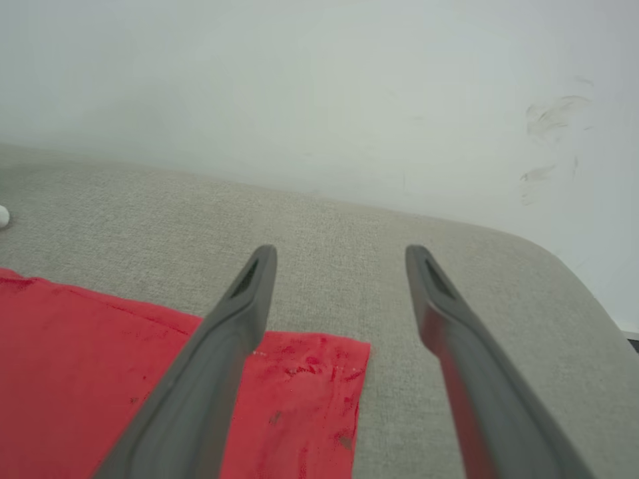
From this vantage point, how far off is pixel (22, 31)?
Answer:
~48.5 centimetres.
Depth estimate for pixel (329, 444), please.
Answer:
~16.7 centimetres.
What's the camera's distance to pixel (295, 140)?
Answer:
~52.2 centimetres.
